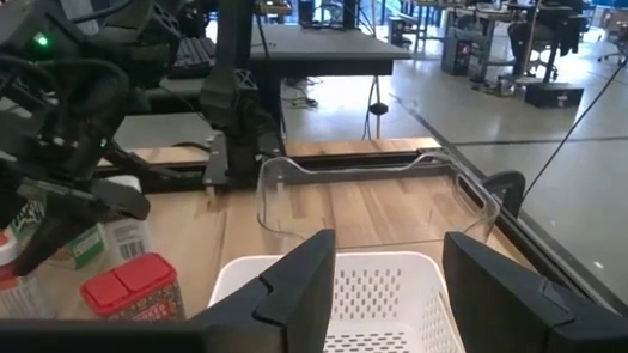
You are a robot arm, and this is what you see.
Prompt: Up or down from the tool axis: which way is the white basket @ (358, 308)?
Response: down

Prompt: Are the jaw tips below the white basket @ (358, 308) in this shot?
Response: no

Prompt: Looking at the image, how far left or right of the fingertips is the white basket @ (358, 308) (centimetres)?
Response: left 1.3 centimetres

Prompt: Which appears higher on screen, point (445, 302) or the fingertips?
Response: the fingertips

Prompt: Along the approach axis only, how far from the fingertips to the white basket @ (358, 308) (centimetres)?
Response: around 22.4 centimetres

